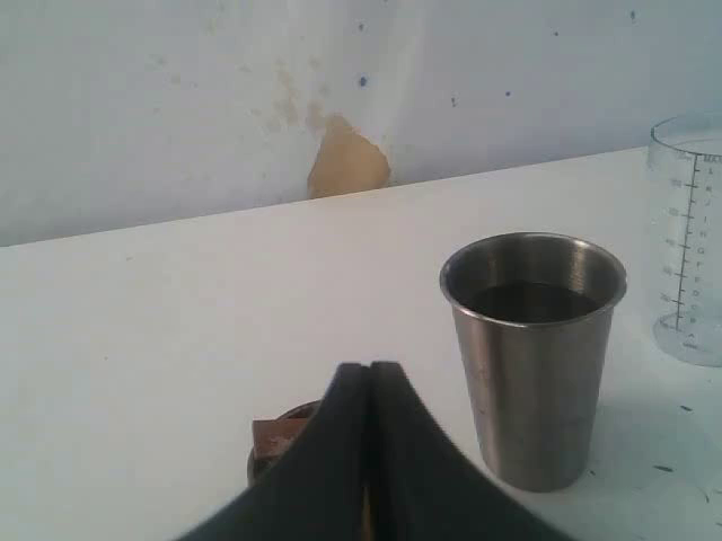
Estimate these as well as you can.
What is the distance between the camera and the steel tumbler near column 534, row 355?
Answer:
245 mm
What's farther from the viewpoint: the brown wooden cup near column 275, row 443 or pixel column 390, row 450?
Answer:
the brown wooden cup near column 275, row 443
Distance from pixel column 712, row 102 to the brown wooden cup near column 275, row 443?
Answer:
748 mm
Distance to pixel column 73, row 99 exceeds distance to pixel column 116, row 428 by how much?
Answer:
282 mm
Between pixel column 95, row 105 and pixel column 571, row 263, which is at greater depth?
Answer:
pixel column 95, row 105
